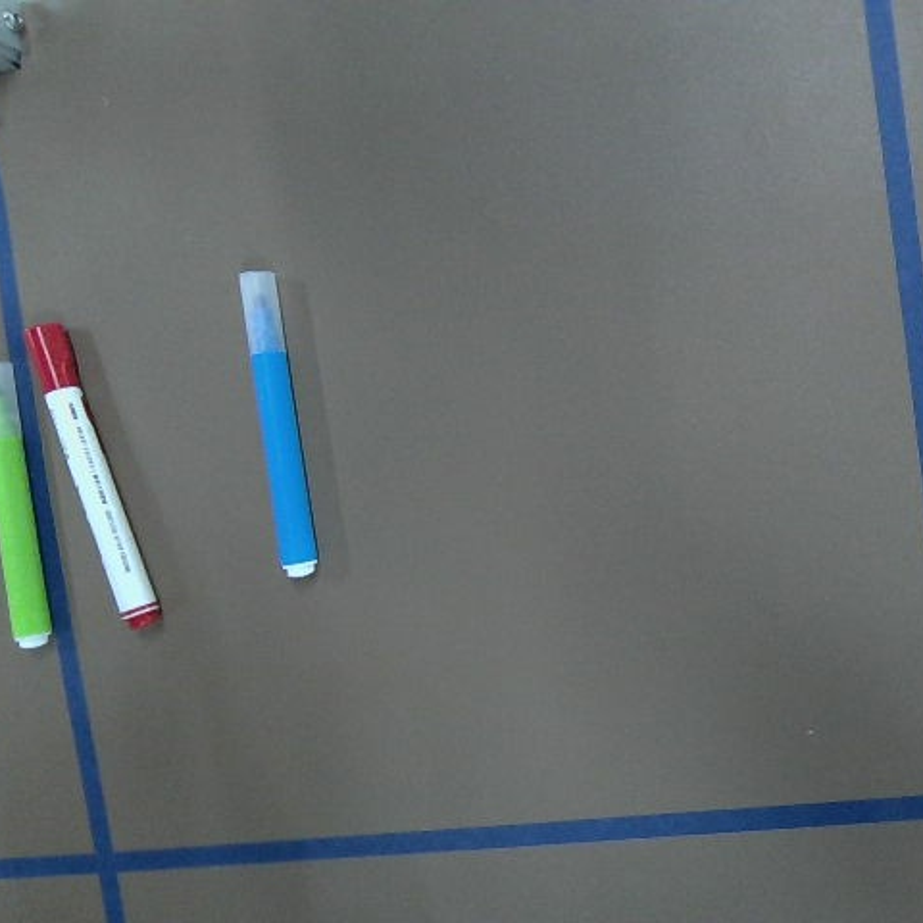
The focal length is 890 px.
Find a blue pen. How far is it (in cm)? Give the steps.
Pixel: (258, 287)
Edges: (256, 272), (301, 576)
Size in pixels = sqrt((301 - 256)^2 + (576 - 272)^2) = 307 px
Actual size ≈ 13.3 cm
Depth = focal length * actual size / size in pixels = 890 * 13.3 / 307 = 38.6 cm
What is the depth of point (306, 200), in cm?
38.8
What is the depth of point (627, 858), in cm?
37.8
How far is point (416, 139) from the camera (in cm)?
37.9
